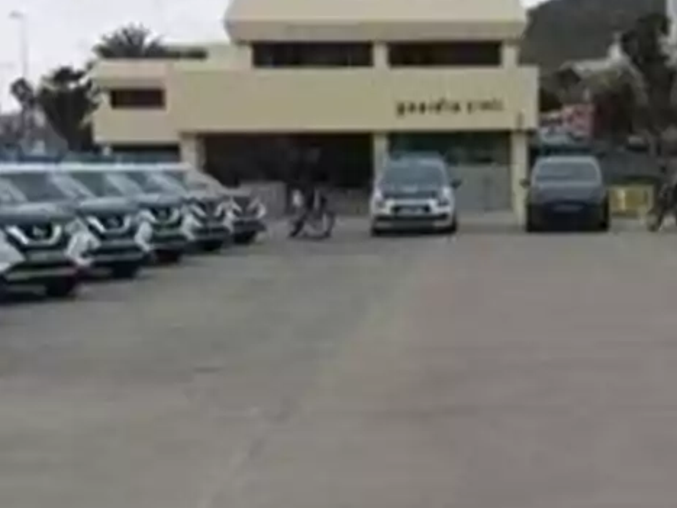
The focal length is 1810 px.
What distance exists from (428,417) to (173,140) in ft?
217

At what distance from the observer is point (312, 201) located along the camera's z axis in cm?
4269

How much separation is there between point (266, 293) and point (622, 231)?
2189cm

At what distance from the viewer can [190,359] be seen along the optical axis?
1567 cm

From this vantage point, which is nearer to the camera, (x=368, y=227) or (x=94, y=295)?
(x=94, y=295)

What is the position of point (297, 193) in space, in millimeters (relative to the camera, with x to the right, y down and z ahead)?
(-991, -1476, 44286)

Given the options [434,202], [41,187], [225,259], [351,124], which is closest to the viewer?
[41,187]

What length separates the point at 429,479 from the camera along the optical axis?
31.0ft

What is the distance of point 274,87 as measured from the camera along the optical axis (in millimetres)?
63617

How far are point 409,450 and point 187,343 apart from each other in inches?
274

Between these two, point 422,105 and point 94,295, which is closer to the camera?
point 94,295

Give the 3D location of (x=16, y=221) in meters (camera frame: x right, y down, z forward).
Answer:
(-4.04, -0.41, 22.87)

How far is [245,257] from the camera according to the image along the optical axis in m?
33.8

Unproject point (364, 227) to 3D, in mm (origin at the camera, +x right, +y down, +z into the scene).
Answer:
(724, -746, 50088)

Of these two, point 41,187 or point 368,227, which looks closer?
point 41,187

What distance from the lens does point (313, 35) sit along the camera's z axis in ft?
219

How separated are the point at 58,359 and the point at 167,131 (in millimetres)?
61287

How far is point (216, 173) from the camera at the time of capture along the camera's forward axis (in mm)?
65801

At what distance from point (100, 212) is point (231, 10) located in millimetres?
41510

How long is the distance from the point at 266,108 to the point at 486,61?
362 inches

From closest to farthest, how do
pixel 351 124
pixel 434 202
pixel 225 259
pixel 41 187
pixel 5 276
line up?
pixel 5 276 < pixel 41 187 < pixel 225 259 < pixel 434 202 < pixel 351 124

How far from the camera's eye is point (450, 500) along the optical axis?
349 inches

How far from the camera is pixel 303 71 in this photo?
64025 mm
